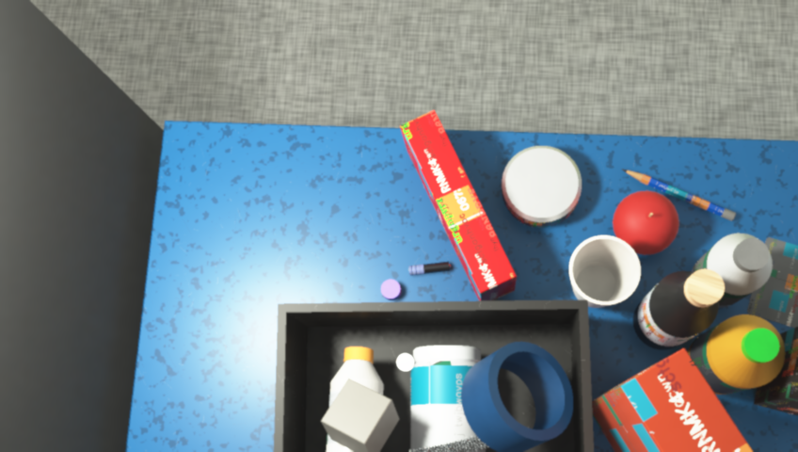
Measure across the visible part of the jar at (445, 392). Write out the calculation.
Actual size ≈ 9.5 cm
Endpoints: (445, 346), (445, 443)
Size in pixels = 443 - 346 = 97 px
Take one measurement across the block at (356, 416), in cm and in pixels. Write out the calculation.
Actual size ≈ 6.1 cm
Endpoints: (333, 403), (387, 435)
Size in pixels = √((387 - 333)² + (435 - 403)²) = 63 px
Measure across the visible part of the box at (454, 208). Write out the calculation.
Actual size ≈ 4.4 cm
Endpoints: (438, 217), (477, 198)
Size in pixels = √((477 - 438)² + (217 - 198)²) = 43 px
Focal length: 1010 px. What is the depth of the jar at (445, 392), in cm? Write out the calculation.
Distance = focal length × actual size / size in pixels = 1010 × 9.5 / 97 = 98.9 cm
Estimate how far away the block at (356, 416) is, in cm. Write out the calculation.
Distance = focal length × actual size / size in pixels = 1010 × 6.1 / 63 = 97.8 cm
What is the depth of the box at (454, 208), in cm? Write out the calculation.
Distance = focal length × actual size / size in pixels = 1010 × 4.4 / 43 = 103.3 cm
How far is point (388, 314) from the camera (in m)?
1.002
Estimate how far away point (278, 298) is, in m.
1.110
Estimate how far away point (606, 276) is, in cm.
107.8
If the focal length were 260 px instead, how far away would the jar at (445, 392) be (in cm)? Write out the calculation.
Distance = focal length × actual size / size in pixels = 260 × 9.5 / 97 = 25.5 cm
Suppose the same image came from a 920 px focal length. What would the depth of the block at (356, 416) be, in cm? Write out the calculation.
Distance = focal length × actual size / size in pixels = 920 × 6.1 / 63 = 89.1 cm
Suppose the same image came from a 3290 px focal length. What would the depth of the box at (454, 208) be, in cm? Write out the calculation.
Distance = focal length × actual size / size in pixels = 3290 × 4.4 / 43 = 336.7 cm
